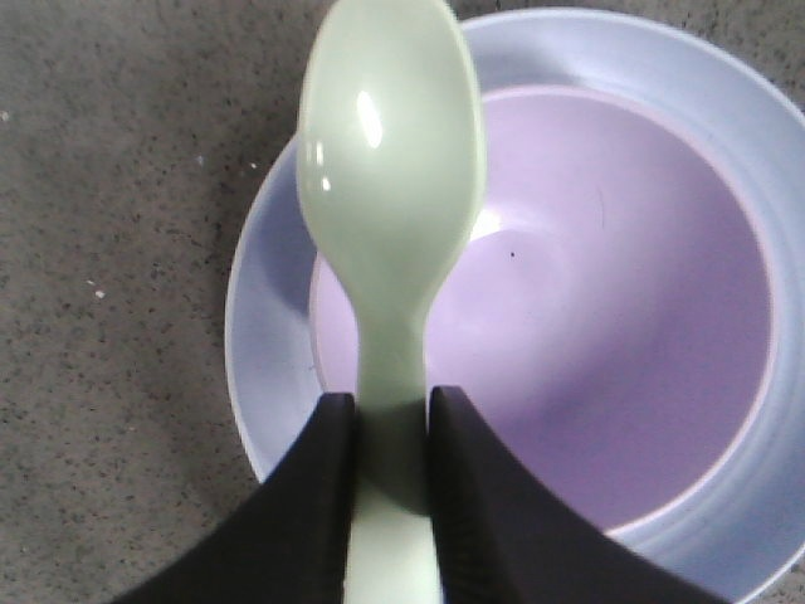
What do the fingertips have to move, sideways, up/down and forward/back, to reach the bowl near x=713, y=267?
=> right: 10.0 cm / up: 0.4 cm / forward: 7.8 cm
